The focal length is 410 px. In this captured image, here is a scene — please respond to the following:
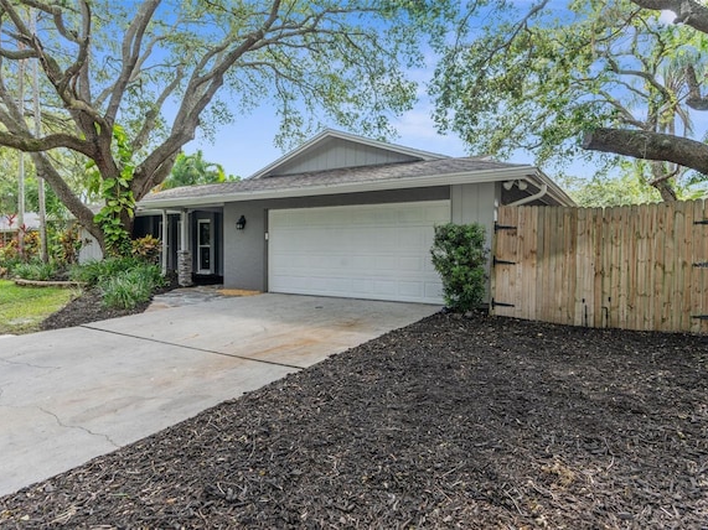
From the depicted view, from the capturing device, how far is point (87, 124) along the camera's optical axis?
11.1 meters

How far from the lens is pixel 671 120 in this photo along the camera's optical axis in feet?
40.5

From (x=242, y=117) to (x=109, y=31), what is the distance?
4.61 metres

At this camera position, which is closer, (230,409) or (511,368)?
(230,409)

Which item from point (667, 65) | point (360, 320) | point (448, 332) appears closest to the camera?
point (448, 332)

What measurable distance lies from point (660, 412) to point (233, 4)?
12974 millimetres

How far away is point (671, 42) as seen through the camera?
10756 millimetres

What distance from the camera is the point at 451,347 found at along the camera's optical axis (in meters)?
4.83

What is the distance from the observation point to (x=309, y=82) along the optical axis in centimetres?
1340

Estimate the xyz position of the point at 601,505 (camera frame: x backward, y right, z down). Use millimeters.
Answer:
(-1968, 1181, 1151)

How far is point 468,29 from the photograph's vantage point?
26.9ft

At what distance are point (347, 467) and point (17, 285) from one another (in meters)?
13.3

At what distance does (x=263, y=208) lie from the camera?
10347 mm

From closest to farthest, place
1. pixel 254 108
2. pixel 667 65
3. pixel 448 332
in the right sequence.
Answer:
pixel 448 332 → pixel 667 65 → pixel 254 108

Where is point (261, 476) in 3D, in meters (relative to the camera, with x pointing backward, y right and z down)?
(-2.19, -0.51, 1.15)

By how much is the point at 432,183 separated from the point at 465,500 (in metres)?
5.91

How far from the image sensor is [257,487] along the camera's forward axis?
2.10 meters

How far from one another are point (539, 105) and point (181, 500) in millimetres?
10763

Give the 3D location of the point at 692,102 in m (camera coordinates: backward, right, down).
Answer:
(-7.54, 6.14, -2.96)

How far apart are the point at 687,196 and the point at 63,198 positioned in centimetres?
2082

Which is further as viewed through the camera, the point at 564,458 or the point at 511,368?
the point at 511,368

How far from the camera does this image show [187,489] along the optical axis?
2.08 meters

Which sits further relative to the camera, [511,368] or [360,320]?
[360,320]
